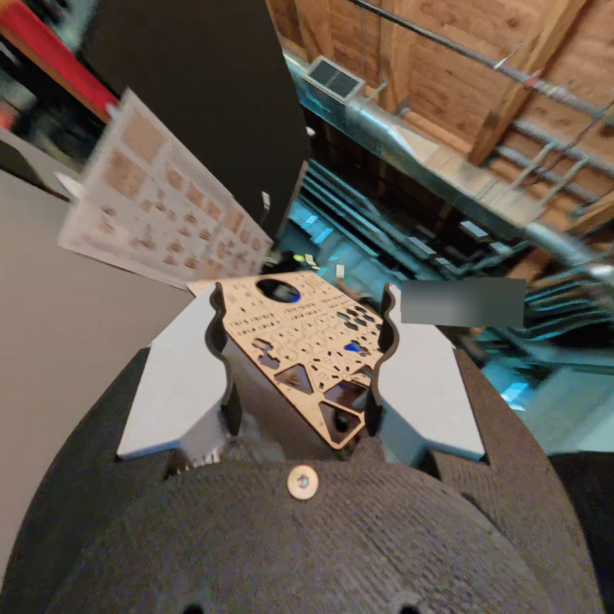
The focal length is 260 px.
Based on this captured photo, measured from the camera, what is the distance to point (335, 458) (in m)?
0.320

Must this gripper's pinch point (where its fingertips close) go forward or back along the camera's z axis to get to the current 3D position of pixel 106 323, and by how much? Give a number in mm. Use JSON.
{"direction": "forward", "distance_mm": 55}

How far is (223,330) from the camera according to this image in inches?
4.24

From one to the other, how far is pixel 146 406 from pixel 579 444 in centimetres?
358.4

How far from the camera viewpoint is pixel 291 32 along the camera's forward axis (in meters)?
3.799

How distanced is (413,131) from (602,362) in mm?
3222

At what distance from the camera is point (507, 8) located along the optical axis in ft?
6.471

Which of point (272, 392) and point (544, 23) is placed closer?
point (272, 392)

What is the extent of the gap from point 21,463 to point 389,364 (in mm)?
150

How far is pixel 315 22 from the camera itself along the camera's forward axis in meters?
3.153

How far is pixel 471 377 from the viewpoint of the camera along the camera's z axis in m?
0.077

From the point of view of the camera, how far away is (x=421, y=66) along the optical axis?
2815mm

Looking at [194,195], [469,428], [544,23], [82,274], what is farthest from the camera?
[544,23]

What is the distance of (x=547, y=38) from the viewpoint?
1666 mm

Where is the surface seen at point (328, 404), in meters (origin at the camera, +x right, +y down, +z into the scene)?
(0.014, 0.064, 0.171)

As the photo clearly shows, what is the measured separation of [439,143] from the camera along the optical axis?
125.85 inches

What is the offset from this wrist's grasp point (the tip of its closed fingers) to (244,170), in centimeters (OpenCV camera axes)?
(-11.1, -22.7, 30.3)

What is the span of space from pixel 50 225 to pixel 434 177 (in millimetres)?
3168

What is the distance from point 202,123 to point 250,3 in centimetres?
18.9

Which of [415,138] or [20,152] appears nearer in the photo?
[20,152]

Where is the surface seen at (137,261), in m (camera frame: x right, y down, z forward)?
(-0.210, -0.056, 0.319)

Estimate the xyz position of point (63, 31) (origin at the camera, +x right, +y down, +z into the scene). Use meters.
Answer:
(-1.183, -1.336, 1.250)

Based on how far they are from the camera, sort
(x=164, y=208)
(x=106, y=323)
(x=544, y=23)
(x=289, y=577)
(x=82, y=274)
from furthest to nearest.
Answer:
(x=544, y=23) → (x=164, y=208) → (x=82, y=274) → (x=106, y=323) → (x=289, y=577)

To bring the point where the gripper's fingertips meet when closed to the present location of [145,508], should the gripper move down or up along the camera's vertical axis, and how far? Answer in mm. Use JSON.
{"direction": "down", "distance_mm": 51}

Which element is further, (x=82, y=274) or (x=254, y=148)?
(x=254, y=148)

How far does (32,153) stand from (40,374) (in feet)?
1.461

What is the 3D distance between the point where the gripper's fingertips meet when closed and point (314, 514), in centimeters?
11.8
